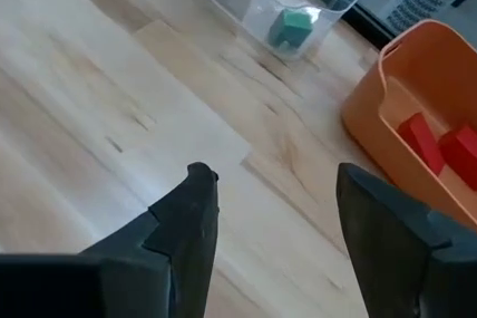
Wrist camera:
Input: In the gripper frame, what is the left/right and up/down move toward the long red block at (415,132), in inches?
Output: 6.4 to the right, then 3.2 down
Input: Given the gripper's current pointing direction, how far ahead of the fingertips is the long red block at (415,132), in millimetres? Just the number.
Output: 234
